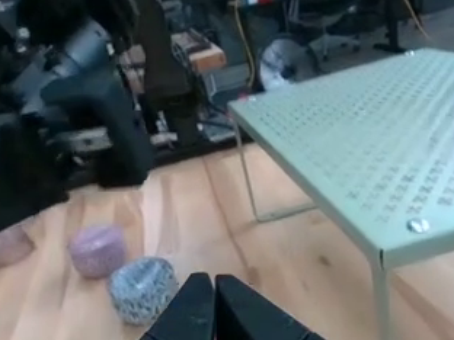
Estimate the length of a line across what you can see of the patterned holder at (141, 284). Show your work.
Physical span ≈ 6.0 cm
Edges: (118, 312), (167, 263)
Span in pixels = √((167 − 118)² + (312 − 263)²) = 69 px
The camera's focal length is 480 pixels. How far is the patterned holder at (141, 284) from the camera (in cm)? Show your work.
Distance = focal length × physical span / span in pixels = 480 × 6.0 / 69 = 41.7 cm
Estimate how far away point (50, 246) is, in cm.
60.6
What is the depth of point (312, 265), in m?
0.43
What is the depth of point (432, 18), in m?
4.56
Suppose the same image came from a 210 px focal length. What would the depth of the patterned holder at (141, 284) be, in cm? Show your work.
Distance = focal length × physical span / span in pixels = 210 × 6.0 / 69 = 18.3 cm
